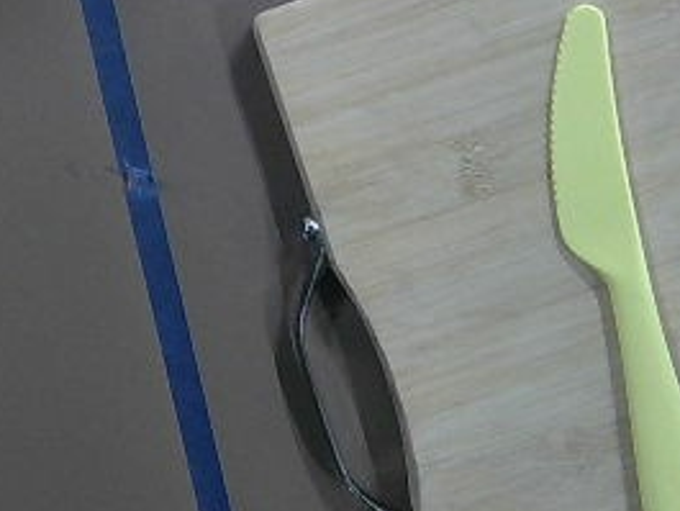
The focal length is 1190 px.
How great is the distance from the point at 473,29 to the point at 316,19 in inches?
1.86

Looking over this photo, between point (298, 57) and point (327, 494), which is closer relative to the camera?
point (298, 57)

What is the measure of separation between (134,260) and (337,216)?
6.5 cm

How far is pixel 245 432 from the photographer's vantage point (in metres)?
0.379

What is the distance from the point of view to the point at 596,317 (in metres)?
0.371

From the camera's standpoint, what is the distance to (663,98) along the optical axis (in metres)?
0.364

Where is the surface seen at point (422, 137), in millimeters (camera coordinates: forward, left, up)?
(362, -25, 36)

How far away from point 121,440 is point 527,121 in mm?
160

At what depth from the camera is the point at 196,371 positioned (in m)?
0.376

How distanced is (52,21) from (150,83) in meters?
0.035

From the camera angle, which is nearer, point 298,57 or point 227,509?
point 298,57

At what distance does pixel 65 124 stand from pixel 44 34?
28 mm

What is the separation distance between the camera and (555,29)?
36.0 centimetres

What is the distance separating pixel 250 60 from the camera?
366 millimetres

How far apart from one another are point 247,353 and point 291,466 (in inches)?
1.52

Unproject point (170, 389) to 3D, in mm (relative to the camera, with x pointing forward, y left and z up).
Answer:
(376, 53, -42)

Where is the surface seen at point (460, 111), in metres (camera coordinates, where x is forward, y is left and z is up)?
(0.361, -0.036, 0.044)

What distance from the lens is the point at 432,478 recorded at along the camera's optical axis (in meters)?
0.376

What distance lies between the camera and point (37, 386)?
37.3 cm

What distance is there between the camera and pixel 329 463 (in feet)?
1.252
